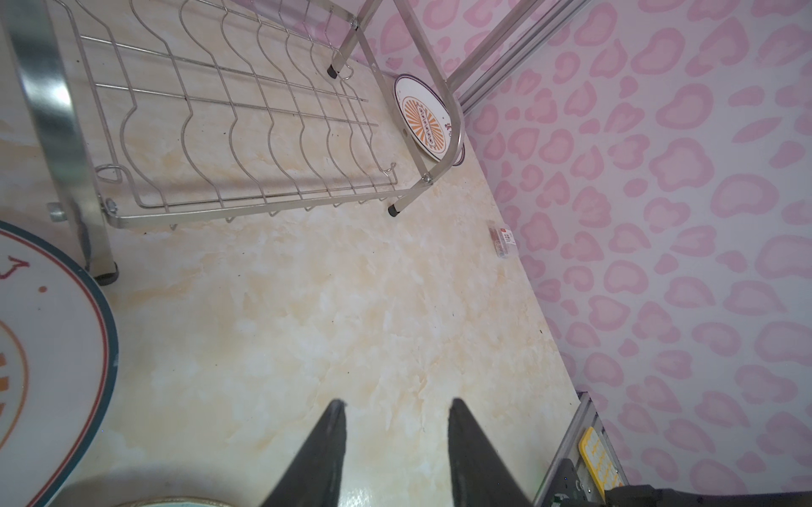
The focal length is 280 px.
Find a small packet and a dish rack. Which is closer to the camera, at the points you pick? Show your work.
Small packet: at (503, 238), depth ≈ 59.7 cm
Dish rack: at (215, 104), depth ≈ 29.5 cm
Compare the depths: 29.5 < 59.7
Closer to the camera: dish rack
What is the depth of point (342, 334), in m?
0.295
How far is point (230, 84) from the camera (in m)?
0.316
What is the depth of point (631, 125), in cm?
55.8
